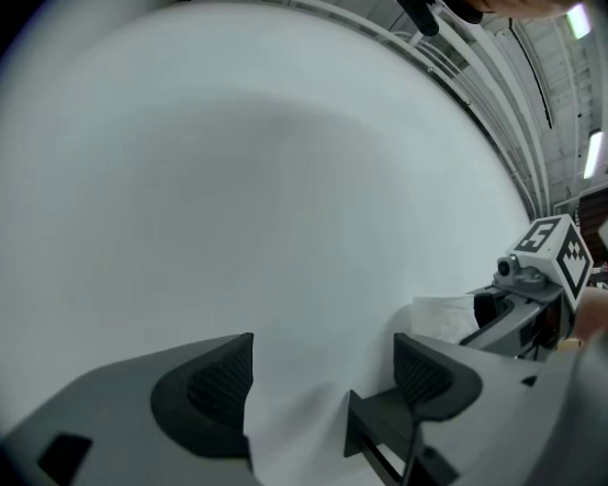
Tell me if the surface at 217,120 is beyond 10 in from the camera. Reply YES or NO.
NO
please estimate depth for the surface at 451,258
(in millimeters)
roughly 196 mm
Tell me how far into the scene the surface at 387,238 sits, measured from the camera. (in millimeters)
roughly 166 mm
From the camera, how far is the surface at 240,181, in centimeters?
roughly 14 cm
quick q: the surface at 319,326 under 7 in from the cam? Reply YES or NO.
YES
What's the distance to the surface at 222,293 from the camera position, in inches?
roughly 4 in
